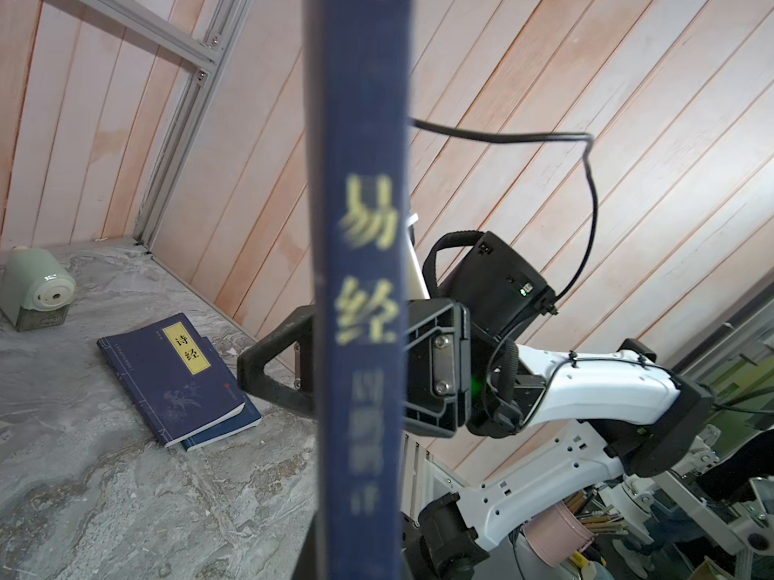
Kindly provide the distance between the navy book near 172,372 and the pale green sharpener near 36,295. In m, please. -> About 0.182 m apart.
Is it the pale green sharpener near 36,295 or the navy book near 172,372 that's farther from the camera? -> Probably the navy book.
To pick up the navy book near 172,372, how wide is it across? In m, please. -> About 0.129 m across.
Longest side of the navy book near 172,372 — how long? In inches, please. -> Maybe 7.2 in.
